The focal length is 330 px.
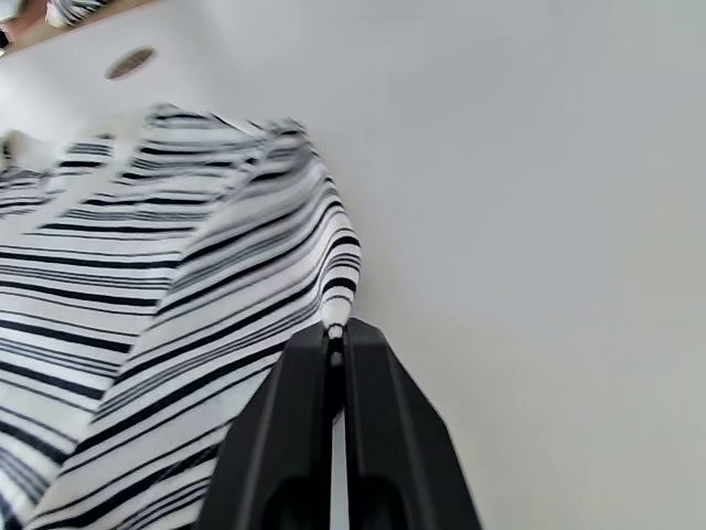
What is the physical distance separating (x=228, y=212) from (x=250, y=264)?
28 mm

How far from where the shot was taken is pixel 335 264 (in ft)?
0.381

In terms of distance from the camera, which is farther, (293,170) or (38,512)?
(293,170)

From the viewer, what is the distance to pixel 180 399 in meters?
0.110

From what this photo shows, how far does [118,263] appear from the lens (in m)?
0.148

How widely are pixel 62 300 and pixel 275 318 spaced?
0.102 meters

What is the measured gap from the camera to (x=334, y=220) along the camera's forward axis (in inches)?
5.12

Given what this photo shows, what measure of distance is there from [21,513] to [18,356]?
0.066 meters

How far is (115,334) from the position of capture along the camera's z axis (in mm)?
129

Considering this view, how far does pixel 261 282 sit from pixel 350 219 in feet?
0.137

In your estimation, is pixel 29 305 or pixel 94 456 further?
pixel 29 305

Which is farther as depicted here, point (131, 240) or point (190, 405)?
point (131, 240)

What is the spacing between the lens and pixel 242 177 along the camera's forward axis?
0.154 metres

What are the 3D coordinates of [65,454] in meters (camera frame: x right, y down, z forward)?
(-0.092, 0.053, 0.107)

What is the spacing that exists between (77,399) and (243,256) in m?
0.076

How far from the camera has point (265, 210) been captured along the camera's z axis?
139mm

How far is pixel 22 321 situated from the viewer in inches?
5.71

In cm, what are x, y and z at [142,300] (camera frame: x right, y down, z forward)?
(-8.3, 0.4, 13.4)

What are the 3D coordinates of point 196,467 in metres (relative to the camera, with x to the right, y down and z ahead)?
(-0.044, 0.051, 0.096)

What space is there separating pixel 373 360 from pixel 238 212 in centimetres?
9.7

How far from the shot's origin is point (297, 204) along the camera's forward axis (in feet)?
0.456
